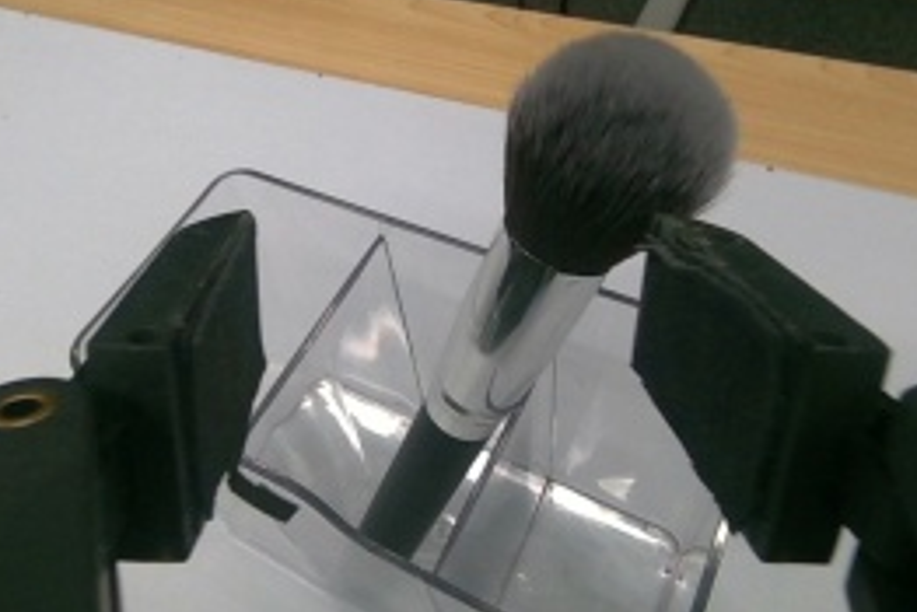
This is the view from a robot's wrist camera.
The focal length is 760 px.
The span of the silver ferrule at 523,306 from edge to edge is 1.9 centimetres.
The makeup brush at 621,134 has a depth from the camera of 10.8 centimetres.
